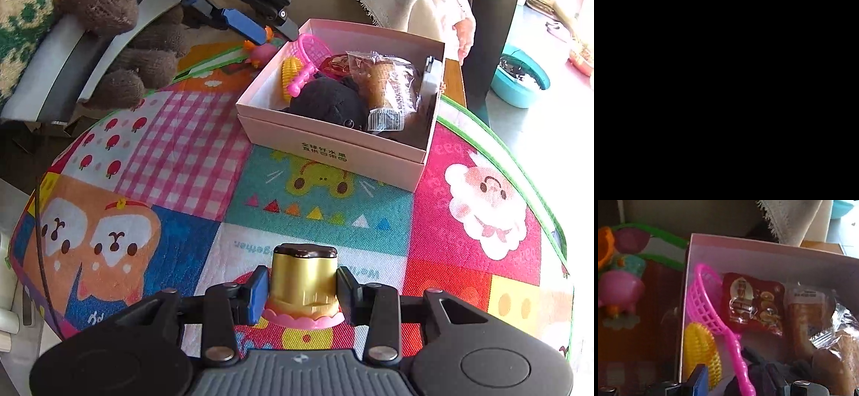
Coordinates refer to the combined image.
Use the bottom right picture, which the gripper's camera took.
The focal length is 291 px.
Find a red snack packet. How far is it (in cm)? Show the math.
Pixel: (753, 302)
Opposite edges: (720, 301), (784, 307)
Size in the image = sqrt((784 - 720)**2 + (307 - 301)**2) = 64 px
True size ~ 7.1 cm
Distance = focal length * true size / size in the image = 291 * 7.1 / 64 = 32.3 cm
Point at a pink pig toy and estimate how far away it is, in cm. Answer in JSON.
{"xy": [616, 292], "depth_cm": 27.1}
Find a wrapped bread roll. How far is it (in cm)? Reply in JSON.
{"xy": [826, 331], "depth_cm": 23.3}
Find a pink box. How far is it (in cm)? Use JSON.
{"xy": [857, 269], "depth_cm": 31.3}
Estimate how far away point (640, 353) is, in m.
0.278
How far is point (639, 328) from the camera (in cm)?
29.0
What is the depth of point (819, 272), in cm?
32.4
